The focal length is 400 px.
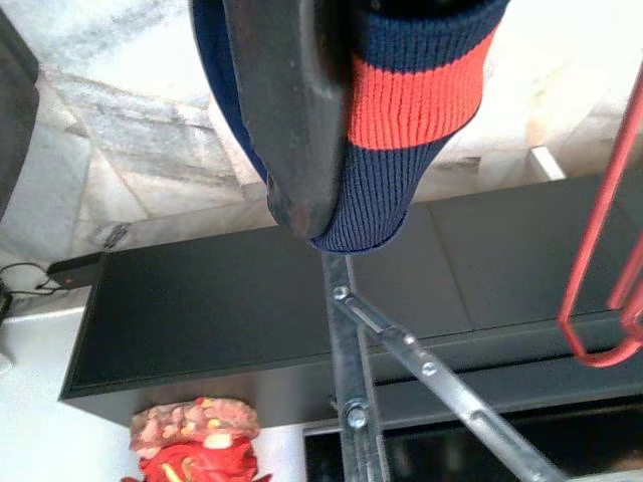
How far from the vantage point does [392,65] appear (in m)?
0.062

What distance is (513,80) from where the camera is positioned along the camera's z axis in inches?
35.38

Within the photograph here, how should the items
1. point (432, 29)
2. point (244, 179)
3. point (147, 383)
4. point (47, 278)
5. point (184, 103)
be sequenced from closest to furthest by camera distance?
point (432, 29), point (147, 383), point (184, 103), point (244, 179), point (47, 278)

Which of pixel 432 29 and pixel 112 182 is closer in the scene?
pixel 432 29

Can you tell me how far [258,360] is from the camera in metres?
0.696

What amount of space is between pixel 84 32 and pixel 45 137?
27.4 centimetres

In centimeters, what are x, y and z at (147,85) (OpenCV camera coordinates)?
(-35.6, -32.5, 81.0)

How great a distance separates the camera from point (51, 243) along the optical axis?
1.136m

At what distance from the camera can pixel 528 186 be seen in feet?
2.798

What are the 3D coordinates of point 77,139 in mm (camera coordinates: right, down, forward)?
(-542, -238, 884)

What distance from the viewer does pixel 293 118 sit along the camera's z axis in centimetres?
7.5

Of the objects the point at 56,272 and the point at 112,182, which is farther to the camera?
the point at 56,272

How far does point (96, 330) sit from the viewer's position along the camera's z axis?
2.538ft

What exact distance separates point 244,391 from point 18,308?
0.974m

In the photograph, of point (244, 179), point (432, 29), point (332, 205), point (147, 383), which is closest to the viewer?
point (432, 29)

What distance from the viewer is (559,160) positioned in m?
1.108

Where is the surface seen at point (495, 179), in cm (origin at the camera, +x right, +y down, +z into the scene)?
(49.3, -19.2, 114.4)

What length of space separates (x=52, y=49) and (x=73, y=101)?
10.5 centimetres

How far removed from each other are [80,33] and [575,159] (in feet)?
3.995

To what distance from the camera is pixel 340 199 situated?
78 millimetres

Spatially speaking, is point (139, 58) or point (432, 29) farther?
point (139, 58)

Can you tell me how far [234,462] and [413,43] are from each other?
842 millimetres

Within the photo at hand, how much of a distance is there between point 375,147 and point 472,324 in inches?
26.56
